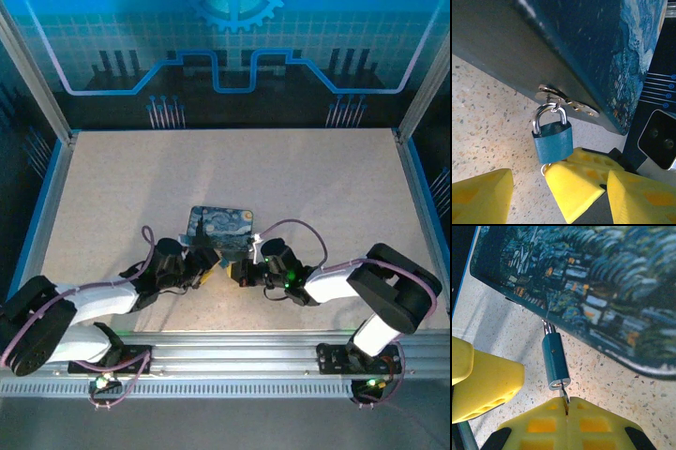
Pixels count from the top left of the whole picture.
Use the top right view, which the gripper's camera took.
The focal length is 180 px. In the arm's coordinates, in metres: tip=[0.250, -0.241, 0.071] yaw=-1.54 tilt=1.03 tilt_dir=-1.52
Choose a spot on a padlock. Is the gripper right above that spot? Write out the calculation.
Padlock: pixel (553, 141)
Spot straight below the gripper: (482, 141)
Offset right in the image: about 0.016 m
Offset up in the image: about 0.009 m
Image right, in the arm's axes = (cos(yaw), sin(yaw)) = (cos(-1.54), sin(-1.54)) = (0.031, -1.000)
Image up, in the arm's axes = (-sin(yaw), cos(yaw)) = (1.000, 0.031)
Move = offset right * image right + offset up * image up = 0.016 * (0.031, -1.000) + 0.009 * (1.000, 0.031) = (0.009, -0.016) m
Target = tip + move = (0.250, -0.241) + (0.009, -0.016) = (0.259, -0.257) m
Distance to move = sqrt(0.009^2 + (-0.016)^2) = 0.018 m
Lined up (within 0.02 m)? 0.018 < 0.02, so yes
